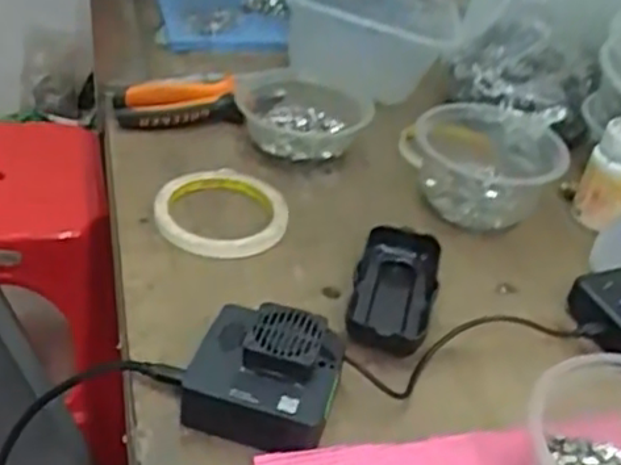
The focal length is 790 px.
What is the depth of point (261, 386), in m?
0.417
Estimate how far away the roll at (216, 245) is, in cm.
58.3
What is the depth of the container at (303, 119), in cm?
69.3
